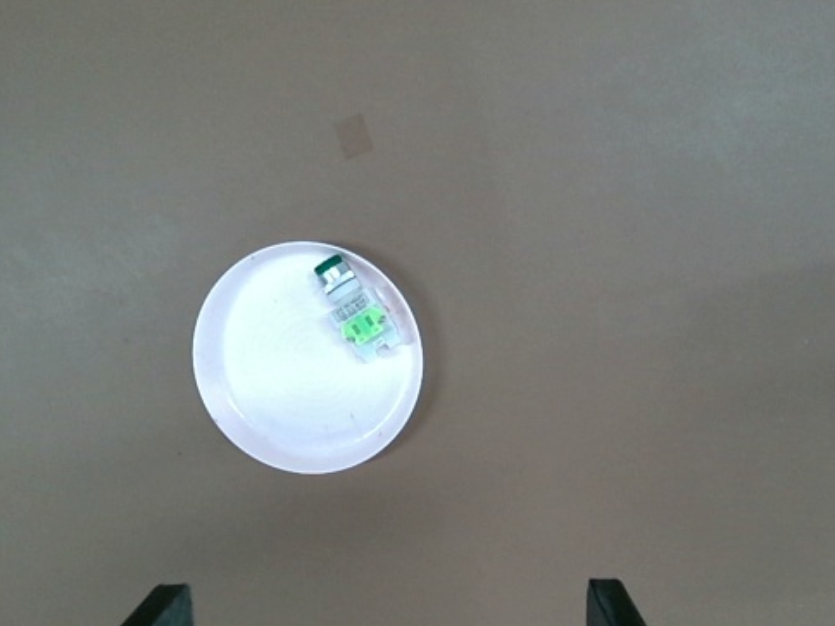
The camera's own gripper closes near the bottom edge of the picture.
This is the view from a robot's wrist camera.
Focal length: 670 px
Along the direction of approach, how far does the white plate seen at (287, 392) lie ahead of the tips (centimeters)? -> 38.3 cm
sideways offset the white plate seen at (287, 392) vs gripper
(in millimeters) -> 113 mm to the left
